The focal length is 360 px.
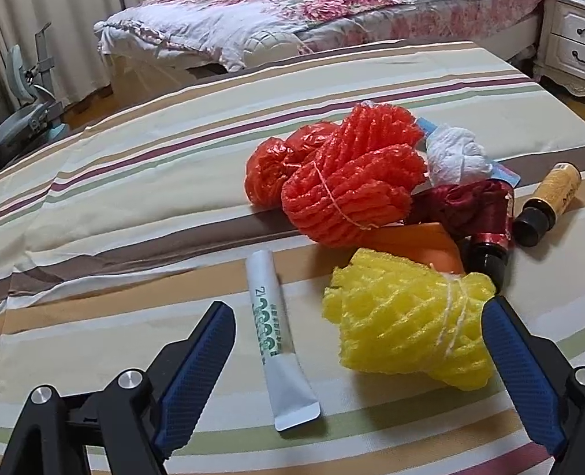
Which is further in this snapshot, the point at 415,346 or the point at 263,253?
the point at 263,253

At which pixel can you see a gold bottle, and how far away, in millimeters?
[549,197], 167 millimeters

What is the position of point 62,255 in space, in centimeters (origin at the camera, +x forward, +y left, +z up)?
(24.9, 19.2, -1.8)

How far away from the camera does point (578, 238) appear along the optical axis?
0.547 feet

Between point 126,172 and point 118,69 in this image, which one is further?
point 118,69

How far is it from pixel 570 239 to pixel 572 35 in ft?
5.791

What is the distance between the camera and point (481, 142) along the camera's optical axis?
0.240 m

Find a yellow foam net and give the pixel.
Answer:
(410,326)

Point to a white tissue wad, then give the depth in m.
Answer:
[454,153], 0.190 m

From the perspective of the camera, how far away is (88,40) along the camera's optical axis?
2.027 metres

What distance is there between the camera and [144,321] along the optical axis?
0.196m

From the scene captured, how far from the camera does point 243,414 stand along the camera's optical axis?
0.153 meters

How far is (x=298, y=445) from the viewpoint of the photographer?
5.46 inches

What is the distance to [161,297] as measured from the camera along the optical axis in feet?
0.674

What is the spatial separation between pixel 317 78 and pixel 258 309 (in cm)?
28.0

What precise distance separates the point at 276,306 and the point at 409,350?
0.074 metres

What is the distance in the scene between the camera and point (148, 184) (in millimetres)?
285

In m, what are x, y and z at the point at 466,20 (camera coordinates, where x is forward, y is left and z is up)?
(0.829, -0.504, 0.660)

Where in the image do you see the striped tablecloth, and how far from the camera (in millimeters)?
(122, 228), 255 millimeters

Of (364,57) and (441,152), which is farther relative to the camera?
(364,57)

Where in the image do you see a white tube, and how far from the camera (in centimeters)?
[275, 344], 16.1 centimeters

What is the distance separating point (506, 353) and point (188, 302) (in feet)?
0.550
